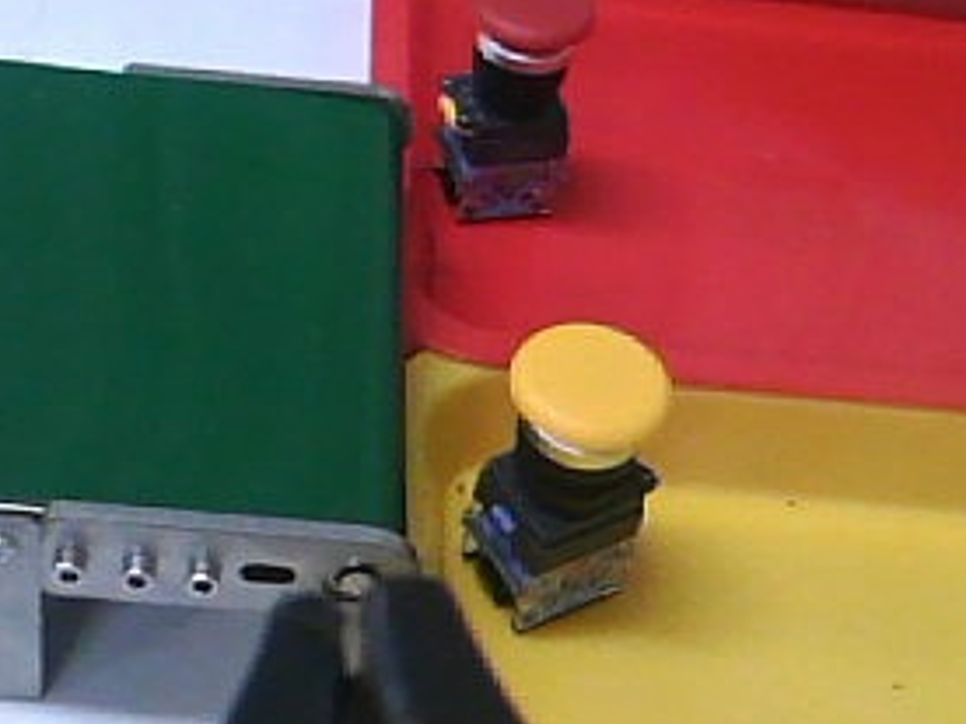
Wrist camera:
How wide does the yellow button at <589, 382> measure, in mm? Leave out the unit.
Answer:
35
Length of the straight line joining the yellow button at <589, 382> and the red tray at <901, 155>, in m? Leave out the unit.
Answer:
0.245
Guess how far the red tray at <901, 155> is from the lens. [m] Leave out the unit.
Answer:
0.593
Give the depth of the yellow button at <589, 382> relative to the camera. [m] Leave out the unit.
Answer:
0.398
